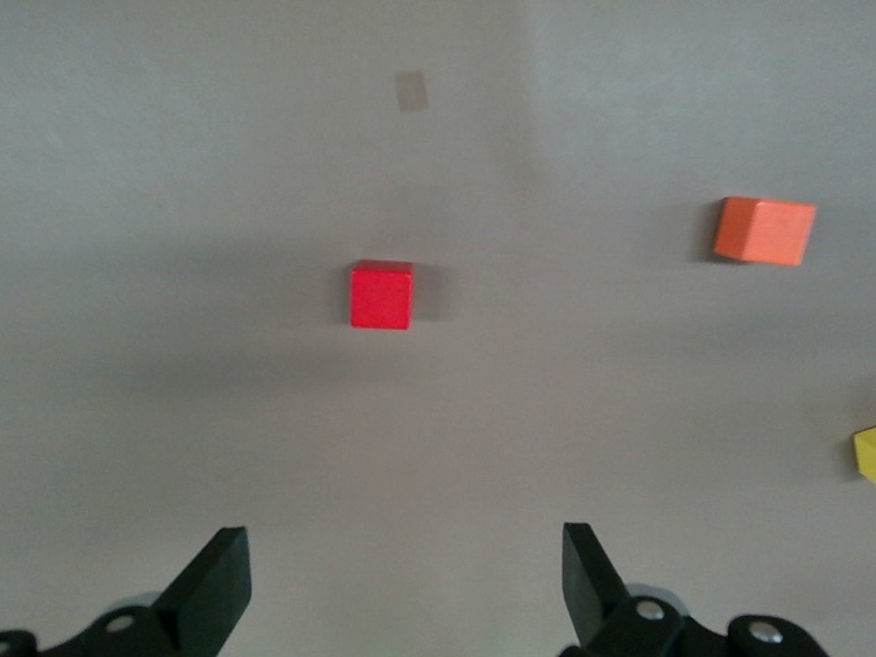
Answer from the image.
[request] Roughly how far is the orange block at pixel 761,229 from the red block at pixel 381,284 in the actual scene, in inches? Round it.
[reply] Estimated: 12 inches.
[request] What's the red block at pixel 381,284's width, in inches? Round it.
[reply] Looks like 2 inches.
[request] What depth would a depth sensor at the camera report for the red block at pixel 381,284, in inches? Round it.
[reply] Approximately 17 inches.
